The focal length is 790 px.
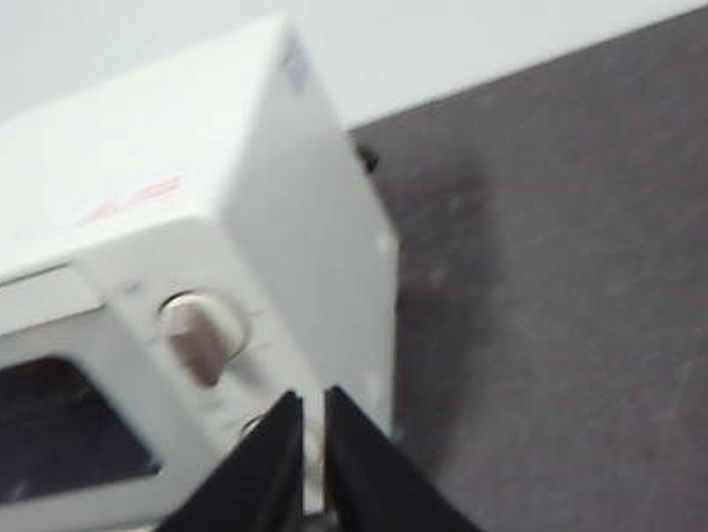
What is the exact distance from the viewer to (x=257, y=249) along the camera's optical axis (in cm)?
30.3

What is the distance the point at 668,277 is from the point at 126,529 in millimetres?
326

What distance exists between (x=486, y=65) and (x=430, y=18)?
0.070m

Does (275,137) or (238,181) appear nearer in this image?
(238,181)

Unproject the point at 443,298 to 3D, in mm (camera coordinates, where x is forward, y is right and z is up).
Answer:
(519, 58, -21)

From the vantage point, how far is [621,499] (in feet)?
1.197

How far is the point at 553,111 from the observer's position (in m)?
0.648

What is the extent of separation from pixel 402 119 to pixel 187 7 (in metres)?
0.225

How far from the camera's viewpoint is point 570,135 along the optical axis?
610 millimetres

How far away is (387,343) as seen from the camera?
17.36 inches

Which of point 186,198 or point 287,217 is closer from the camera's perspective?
point 186,198

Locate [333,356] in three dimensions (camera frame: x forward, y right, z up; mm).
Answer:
(350, -9, -40)

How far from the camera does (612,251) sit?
0.493 metres

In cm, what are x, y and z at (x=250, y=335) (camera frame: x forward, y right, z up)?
(31.5, -4.1, -2.8)

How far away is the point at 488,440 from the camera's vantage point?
1.369 ft

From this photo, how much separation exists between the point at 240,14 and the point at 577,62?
0.304 m

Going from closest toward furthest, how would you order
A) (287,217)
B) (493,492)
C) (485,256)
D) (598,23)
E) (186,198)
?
(186,198) → (287,217) → (493,492) → (485,256) → (598,23)

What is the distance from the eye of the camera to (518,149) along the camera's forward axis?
2.049 feet

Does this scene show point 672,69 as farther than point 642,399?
Yes

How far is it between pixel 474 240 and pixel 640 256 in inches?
4.48

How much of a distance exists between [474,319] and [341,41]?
0.342 metres

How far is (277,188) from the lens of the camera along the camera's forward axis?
0.339 m

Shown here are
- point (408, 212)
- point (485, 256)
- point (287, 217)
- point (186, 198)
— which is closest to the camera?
point (186, 198)
